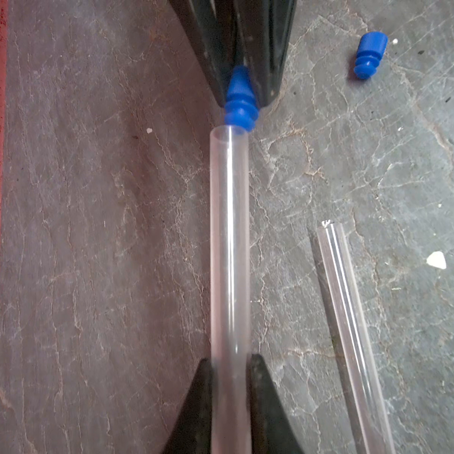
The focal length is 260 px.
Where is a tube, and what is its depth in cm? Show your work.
Pixel: (358, 363)
Opposite edges: (341, 341), (368, 335)
Size in the image = √((368 - 341)² + (341 - 335)²) = 28 px
Physical size ≈ 1.5 cm
Depth = focal length · physical size / size in the image = 260 · 1.5 / 28 = 13.9 cm
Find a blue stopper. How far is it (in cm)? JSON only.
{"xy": [373, 43], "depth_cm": 15.1}
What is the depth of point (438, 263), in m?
0.136
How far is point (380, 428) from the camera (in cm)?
13.9
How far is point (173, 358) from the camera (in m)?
0.204
